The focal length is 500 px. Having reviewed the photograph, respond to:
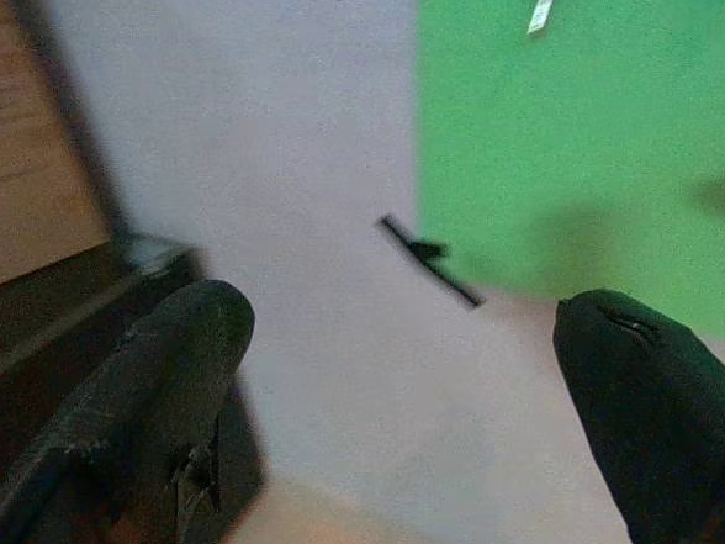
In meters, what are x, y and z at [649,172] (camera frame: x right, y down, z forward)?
(0.196, -0.068, 0.333)

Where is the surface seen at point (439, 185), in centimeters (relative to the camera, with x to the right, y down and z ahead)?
(6.7, -7.4, 42.3)

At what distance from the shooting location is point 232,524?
798 millimetres

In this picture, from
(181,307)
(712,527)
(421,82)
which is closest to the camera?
(712,527)

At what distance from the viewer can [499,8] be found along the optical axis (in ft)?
1.061

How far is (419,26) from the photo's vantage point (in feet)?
1.177

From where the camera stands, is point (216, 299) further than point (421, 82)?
No

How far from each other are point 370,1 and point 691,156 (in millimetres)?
249

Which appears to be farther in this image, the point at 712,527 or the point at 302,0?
the point at 302,0

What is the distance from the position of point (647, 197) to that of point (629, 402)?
0.321 metres

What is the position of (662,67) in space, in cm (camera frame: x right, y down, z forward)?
(18.3, -12.5, 29.6)

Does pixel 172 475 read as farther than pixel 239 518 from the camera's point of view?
No

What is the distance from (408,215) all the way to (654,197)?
0.198m

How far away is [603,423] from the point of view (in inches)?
3.19

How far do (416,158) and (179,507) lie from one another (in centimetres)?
38.1

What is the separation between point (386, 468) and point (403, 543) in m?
0.179

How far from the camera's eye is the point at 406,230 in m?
0.467

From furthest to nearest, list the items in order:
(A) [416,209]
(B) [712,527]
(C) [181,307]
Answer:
(A) [416,209]
(C) [181,307]
(B) [712,527]

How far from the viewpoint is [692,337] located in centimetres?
7.4

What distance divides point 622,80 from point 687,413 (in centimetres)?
31.0

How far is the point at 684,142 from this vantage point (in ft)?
1.026

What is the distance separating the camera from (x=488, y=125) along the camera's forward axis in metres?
0.372

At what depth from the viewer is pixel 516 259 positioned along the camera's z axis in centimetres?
42.4
